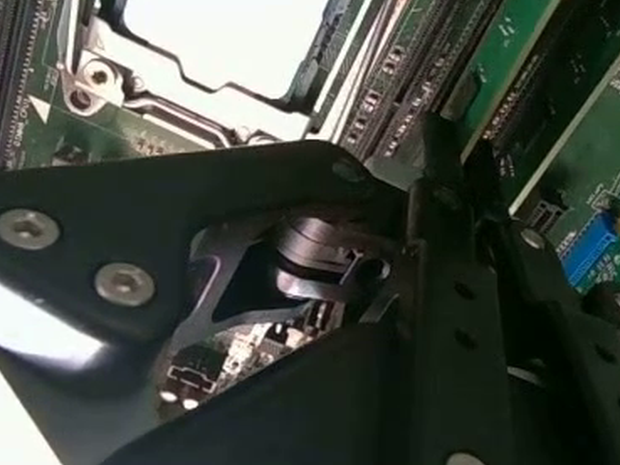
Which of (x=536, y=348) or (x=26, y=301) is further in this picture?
(x=536, y=348)

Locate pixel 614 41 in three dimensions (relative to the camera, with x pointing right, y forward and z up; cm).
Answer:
(6.1, 12.6, 3.9)

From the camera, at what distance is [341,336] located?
0.288 feet

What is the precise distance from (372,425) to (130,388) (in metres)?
0.027

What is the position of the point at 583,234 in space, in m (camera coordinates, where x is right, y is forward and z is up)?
(0.077, 0.180, -0.001)

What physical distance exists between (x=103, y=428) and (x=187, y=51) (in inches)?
4.39

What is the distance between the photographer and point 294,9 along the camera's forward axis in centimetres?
15.5

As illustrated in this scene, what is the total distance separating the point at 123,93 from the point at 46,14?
0.089 feet

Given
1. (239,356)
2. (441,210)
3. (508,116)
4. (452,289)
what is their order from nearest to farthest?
(452,289) → (441,210) → (508,116) → (239,356)

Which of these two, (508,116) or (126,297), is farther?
(508,116)

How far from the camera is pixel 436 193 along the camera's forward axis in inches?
4.85

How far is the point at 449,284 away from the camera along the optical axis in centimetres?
9.4

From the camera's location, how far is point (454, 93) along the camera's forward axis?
0.533 feet

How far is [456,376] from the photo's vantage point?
0.254 feet

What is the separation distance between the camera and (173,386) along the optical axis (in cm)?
23.2

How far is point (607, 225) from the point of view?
0.172m

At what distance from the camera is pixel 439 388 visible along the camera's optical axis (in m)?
0.075

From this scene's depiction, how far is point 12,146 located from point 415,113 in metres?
0.116

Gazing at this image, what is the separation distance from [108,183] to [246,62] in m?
0.083

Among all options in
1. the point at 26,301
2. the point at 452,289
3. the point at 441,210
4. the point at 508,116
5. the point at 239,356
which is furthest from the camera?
the point at 239,356

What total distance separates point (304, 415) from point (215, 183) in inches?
1.55

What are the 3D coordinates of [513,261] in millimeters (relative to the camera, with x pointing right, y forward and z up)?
(37, 118, -5)

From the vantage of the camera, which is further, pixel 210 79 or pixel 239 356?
pixel 239 356
